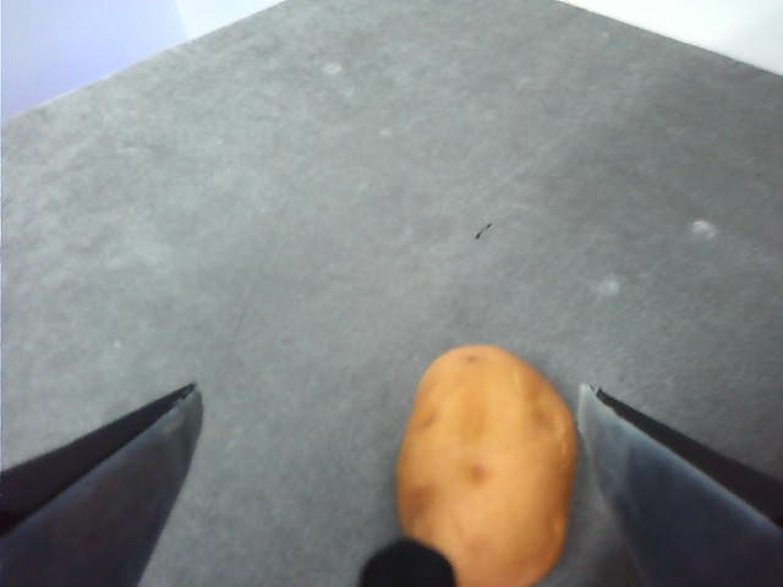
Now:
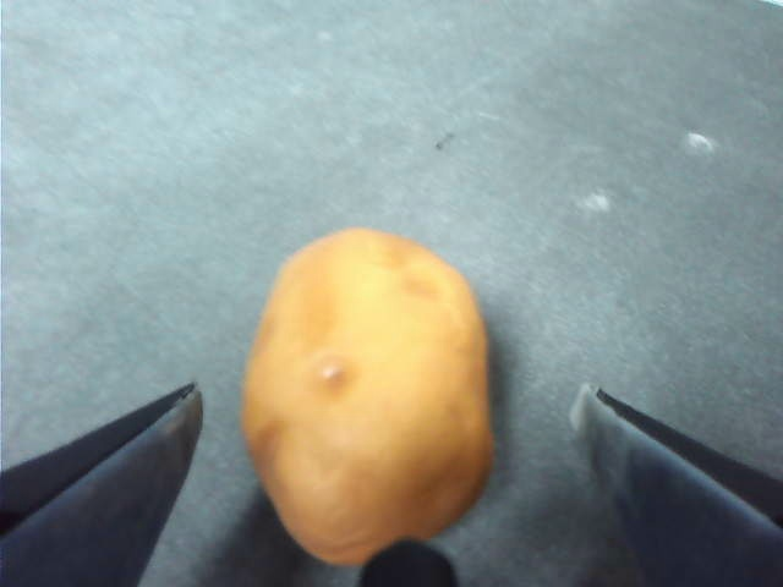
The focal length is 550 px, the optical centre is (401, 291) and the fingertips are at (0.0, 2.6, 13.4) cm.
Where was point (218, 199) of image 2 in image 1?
[305, 287]
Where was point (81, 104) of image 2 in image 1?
[199, 204]
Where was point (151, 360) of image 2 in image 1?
[262, 418]
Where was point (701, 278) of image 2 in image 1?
[692, 356]
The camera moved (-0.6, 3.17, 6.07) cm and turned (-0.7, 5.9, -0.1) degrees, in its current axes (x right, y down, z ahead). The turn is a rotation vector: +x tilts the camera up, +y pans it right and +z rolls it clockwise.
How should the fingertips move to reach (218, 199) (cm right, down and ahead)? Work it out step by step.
Same point in image 1: (305, 287)
Lens distortion: small
Corrected for the turn = (305, 287) rotated by (0.7, -5.9, 0.1) degrees = (245, 280)
Parallax in y = 280 - 199 = 81 px
Pixels from centre = 280 - 291 = -11 px
Depth = (focal length · move down - pixels from centre · move ahead) / parallax = (550 · 3.17 - (-11) · 6.07) / 81 = (1743.5 - (-66.77)) / 81 = 1810.27 / 81 = 22.3 cm
Right of the camera = (x - centre x) · depth / focal length = (218 - 401) · 22.3 / 550 = -7.4 cm
Down from the camera = (y - centre y) · depth / focal length = (199 - 291) · 22.3 / 550 = -3.7 cm
Offset = (right, down, depth) - fingertips = (-7.4, -3.7, 22.3) - (0.0, 2.6, 13.4) = (-7.4, -6.3, 8.9) cm
If I closed now, would that point be between the fingertips? no
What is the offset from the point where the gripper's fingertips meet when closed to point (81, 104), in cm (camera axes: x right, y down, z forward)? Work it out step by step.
Same point in image 1: (199, 204)
Lens distortion: small
Corrected for the turn = (199, 204) rotated by (0.7, -5.9, 0.1) degrees = (132, 193)
Parallax in y = 193 - 104 = 89 px
Pixels from centre = 193 - 291 = -98 px
Depth = (focal length · move down - pixels from centre · move ahead) / parallax = (550 · 3.17 - (-98) · 6.07) / 89 = (1743.5 - (-594.86)) / 89 = 2338.36 / 89 = 26.3 cm
Right of the camera = (x - centre x) · depth / focal length = (81 - 401) · 26.3 / 550 = -15.3 cm
Down from the camera = (y - centre y) · depth / focal length = (104 - 291) · 26.3 / 550 = -8.9 cm
Offset = (right, down, depth) - fingertips = (-15.3, -8.9, 26.3) - (0.0, 2.6, 13.4) = (-15.3, -11.5, 12.9) cm
If I closed now, would that point be between the fingertips? no
